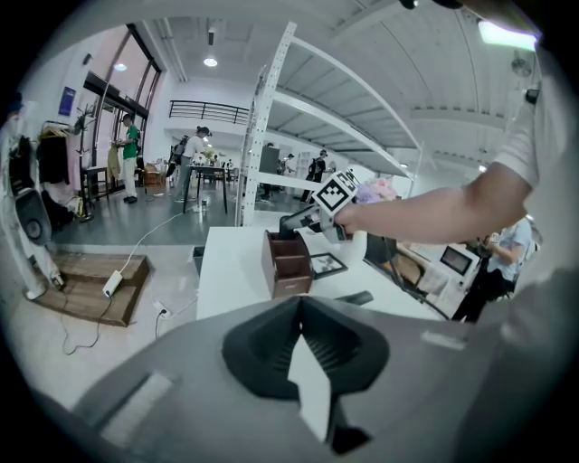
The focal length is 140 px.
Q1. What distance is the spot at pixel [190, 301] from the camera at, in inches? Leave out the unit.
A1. 34.0

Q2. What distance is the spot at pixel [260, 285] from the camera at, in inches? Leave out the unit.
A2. 13.5

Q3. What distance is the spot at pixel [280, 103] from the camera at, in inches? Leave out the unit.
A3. 21.5

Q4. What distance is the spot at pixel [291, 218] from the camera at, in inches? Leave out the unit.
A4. 14.1

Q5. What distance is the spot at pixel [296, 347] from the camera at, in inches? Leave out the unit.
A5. 8.2

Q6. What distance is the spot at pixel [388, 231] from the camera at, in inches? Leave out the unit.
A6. 10.0

